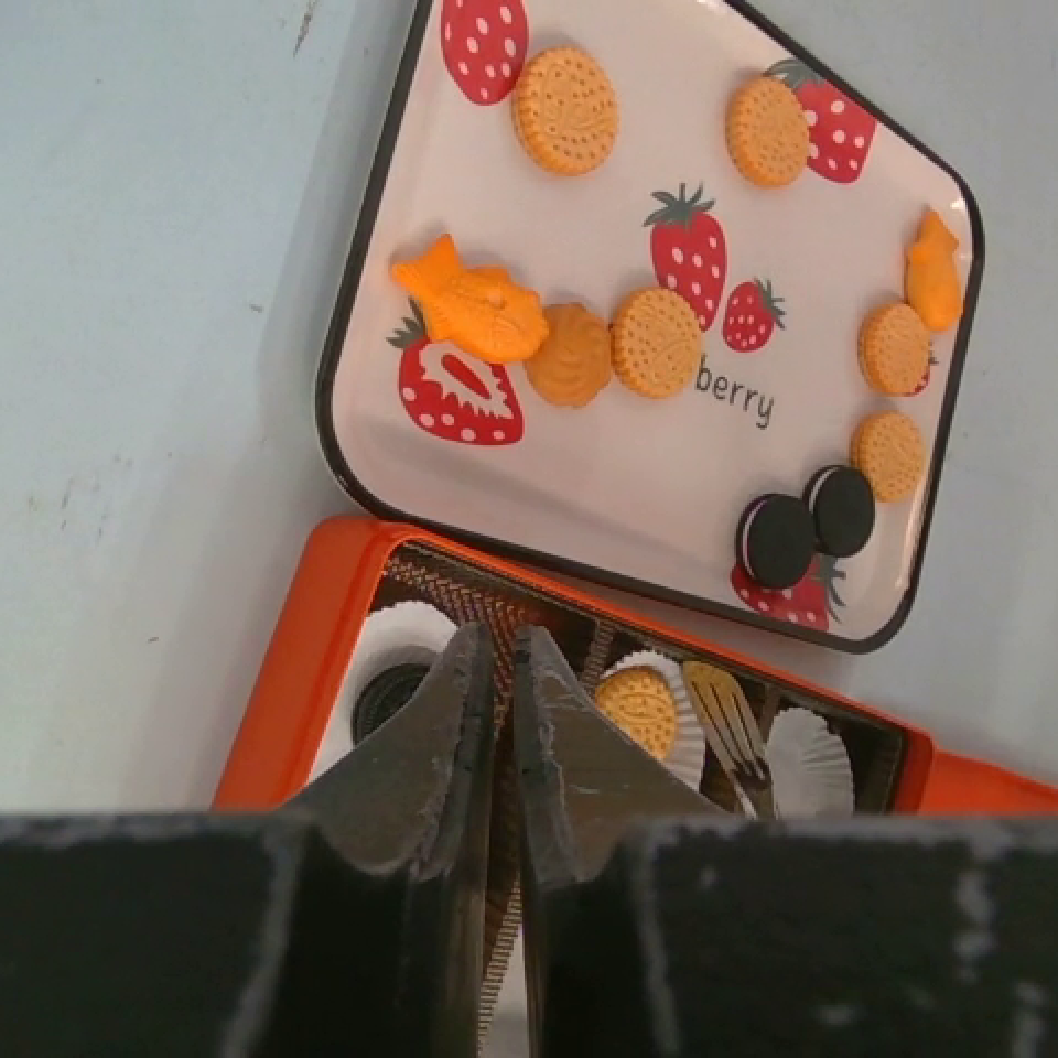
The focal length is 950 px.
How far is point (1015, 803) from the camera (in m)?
0.612
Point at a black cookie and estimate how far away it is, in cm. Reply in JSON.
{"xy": [776, 541], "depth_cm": 45.4}
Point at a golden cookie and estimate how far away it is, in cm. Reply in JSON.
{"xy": [563, 93], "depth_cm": 37.1}
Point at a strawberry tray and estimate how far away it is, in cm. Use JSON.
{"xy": [600, 490], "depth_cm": 40.7}
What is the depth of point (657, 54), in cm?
40.8
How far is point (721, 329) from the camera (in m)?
0.440
